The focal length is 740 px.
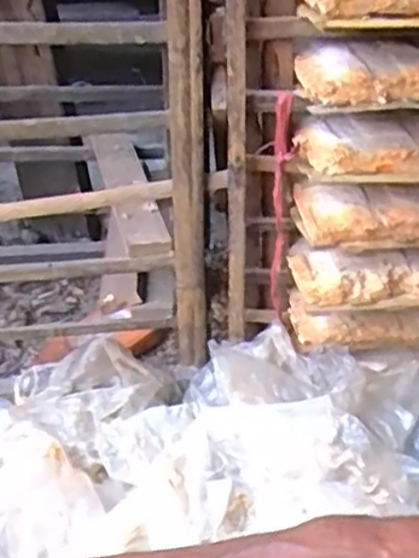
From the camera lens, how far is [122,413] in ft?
3.050

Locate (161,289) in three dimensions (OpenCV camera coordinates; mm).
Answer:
(-63, 14, 985)

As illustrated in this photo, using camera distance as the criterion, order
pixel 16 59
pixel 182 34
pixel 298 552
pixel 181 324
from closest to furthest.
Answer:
pixel 298 552, pixel 182 34, pixel 181 324, pixel 16 59

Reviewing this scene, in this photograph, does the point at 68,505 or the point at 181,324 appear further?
the point at 181,324

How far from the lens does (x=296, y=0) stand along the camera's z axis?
785 mm

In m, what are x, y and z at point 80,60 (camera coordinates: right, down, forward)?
(-0.265, -0.448, 1.565)

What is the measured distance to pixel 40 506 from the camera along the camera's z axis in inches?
33.52

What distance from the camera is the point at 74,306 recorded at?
1263mm

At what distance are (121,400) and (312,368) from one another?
244mm

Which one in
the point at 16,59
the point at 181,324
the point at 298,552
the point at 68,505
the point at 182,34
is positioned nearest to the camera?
the point at 298,552

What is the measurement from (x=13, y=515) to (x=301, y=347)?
0.397 meters

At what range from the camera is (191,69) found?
31.08 inches

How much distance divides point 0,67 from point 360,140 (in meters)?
0.625

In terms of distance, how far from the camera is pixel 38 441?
883mm

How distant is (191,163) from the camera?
0.835m

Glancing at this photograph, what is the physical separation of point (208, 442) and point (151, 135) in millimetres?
509

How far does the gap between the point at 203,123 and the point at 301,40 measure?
0.448 ft

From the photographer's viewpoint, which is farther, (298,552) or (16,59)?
(16,59)

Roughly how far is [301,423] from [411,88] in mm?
373

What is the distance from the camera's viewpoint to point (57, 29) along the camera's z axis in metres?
0.763

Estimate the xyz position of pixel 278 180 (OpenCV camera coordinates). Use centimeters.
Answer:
(8.0, -11.3, 86.1)

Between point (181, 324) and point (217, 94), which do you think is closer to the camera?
point (217, 94)

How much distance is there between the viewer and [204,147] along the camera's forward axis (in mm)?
852
